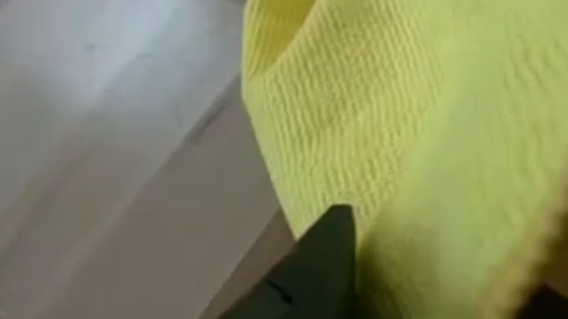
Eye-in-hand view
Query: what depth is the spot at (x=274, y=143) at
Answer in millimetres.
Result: Estimated at 148 millimetres.
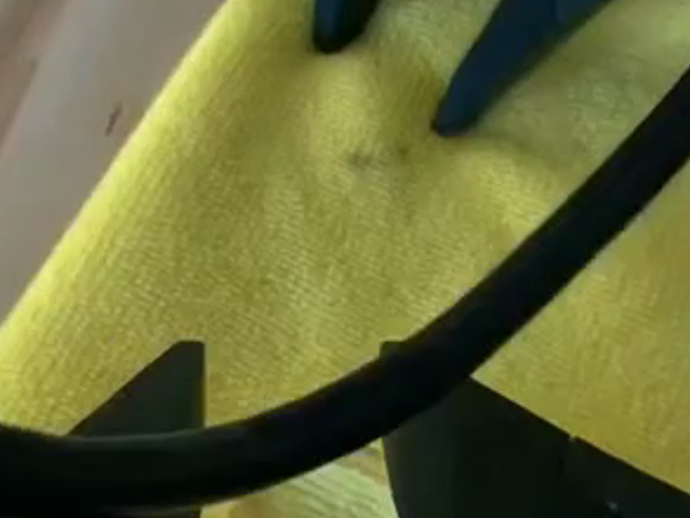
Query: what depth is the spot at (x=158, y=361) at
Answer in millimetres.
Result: Estimated at 94 millimetres.
